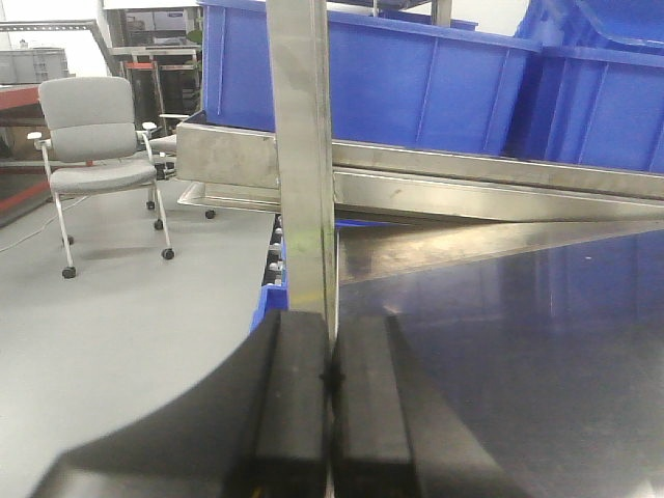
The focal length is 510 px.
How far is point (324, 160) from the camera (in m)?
0.561
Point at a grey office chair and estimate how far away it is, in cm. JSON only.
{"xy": [99, 146], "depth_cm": 263.6}
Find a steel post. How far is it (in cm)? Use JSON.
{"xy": [301, 155], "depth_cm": 55.8}
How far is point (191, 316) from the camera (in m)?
2.088
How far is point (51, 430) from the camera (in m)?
1.525
